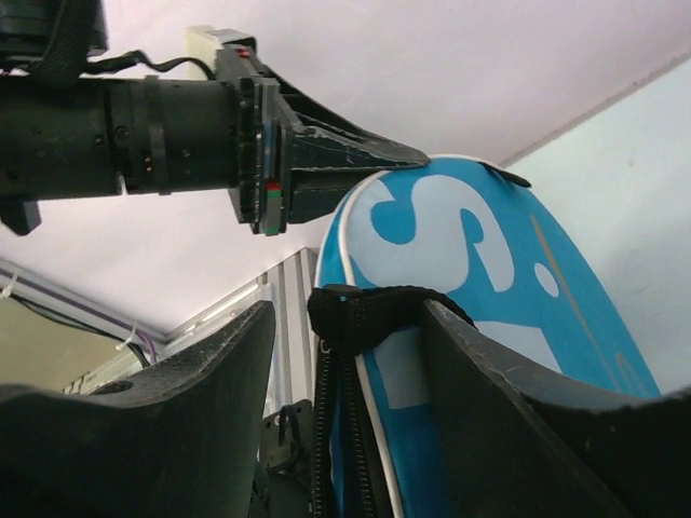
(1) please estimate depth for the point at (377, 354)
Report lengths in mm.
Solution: 142 millimetres
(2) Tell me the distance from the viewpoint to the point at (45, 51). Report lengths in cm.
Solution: 16.7 centimetres
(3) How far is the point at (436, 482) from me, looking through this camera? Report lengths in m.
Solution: 0.127 metres
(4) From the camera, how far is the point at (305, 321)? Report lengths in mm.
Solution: 495 millimetres
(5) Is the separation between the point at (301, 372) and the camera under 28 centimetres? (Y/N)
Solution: N
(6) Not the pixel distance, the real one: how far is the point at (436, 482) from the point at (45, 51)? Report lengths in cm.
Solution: 21.5 centimetres
